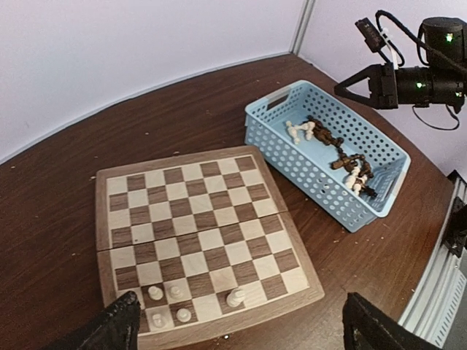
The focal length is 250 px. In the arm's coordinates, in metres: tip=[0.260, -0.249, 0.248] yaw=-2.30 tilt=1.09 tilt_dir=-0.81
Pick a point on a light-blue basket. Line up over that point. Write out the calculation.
Light-blue basket: pixel (303, 163)
Where the gripper would land: (215, 331)
Gap right in the picture ≈ 0.124 m
Gap up in the picture ≈ 0.245 m
Picture right, in the arm's axes = (cos(yaw), sin(yaw)) = (cos(-2.30), sin(-2.30)) = (-0.666, -0.746)
Picture up, in the arm's axes = (-sin(yaw), cos(yaw)) = (0.746, -0.666)
Move = gap right × picture right + gap up × picture up = 0.124 × (-0.666, -0.746) + 0.245 × (0.746, -0.666) = (0.100, -0.256) m
New position = tip + move = (0.260, -0.249) + (0.100, -0.256) = (0.360, -0.505) m
Length of the move = √(0.100² + (-0.256)²) = 0.275 m
Lined up before the move (within 0.02 m)? 0.275 ≥ 0.02, so no
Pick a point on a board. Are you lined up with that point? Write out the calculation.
Board: pixel (200, 224)
Where the gripper would land: (215, 331)
Gap right in the picture ≈ -0.029 m
Gap up in the picture ≈ 0.145 m
Picture right, in the arm's axes = (cos(yaw), sin(yaw)) = (cos(-2.30), sin(-2.30)) = (-0.666, -0.746)
Picture up, in the arm's axes = (-sin(yaw), cos(yaw)) = (0.746, -0.666)
Move = gap right × picture right + gap up × picture up = -0.029 × (-0.666, -0.746) + 0.145 × (0.746, -0.666) = (0.127, -0.075) m
New position = tip + move = (0.260, -0.249) + (0.127, -0.075) = (0.387, -0.324) m
Length of the move = √(0.127² + (-0.075)²) = 0.147 m
Lined up (within 0.02 m)? 0.147 ≥ 0.02, so no
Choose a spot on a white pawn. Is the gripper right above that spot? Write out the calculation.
White pawn: pixel (236, 298)
Where the gripper would land: (215, 331)
Gap right in the picture ≈ 0.023 m
Gap up in the picture ≈ 0.042 m
Picture right, in the arm's axes = (cos(yaw), sin(yaw)) = (cos(-2.30), sin(-2.30)) = (-0.666, -0.746)
Picture up, in the arm's axes = (-sin(yaw), cos(yaw)) = (0.746, -0.666)
Move = gap right × picture right + gap up × picture up = 0.023 × (-0.666, -0.746) + 0.042 × (0.746, -0.666) = (0.016, -0.045) m
New position = tip + move = (0.260, -0.249) + (0.016, -0.045) = (0.276, -0.294) m
Length of the move = √(0.016² + (-0.045)²) = 0.048 m
Lined up (within 0.02 m)? 0.048 ≥ 0.02, so no
